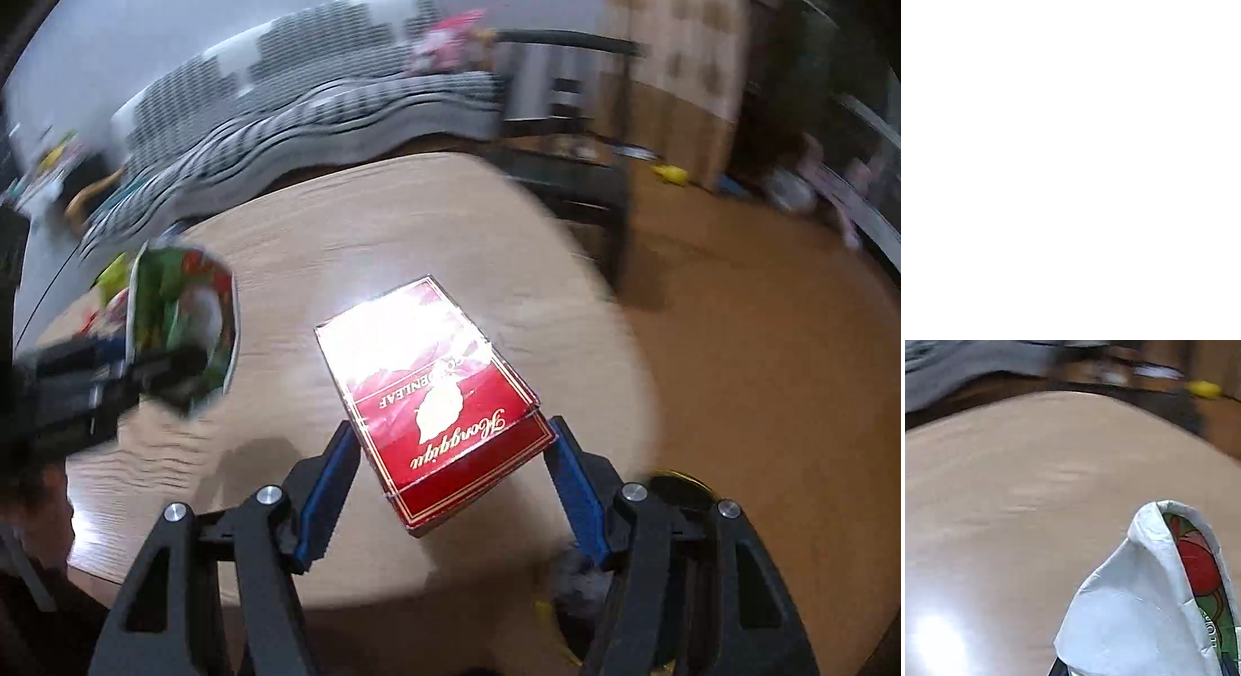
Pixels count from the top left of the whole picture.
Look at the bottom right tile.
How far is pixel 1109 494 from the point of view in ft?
1.002

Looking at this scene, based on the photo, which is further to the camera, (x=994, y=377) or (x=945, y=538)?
(x=994, y=377)

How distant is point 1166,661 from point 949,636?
0.517 feet

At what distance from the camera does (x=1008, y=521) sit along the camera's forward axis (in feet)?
0.916

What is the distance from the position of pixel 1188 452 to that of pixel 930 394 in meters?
0.726

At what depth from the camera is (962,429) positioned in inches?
15.91

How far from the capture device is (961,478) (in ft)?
1.069

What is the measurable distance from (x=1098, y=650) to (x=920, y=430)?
398mm

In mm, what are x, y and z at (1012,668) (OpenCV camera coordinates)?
(-37, 88, 184)

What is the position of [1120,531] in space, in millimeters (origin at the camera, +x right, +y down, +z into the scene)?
(37, 18, 270)

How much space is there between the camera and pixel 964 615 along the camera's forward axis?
0.212 metres

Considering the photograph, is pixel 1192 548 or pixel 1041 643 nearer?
pixel 1192 548

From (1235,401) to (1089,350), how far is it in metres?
1.036

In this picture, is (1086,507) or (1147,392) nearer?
(1086,507)

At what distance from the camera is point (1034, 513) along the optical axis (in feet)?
0.939

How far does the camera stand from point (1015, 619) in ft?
0.690

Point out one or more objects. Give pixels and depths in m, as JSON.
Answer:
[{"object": "crushed paper cup", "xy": [1150, 640], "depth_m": 0.091}, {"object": "table", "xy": [907, 547], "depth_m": 0.259}]

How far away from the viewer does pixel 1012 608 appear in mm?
216
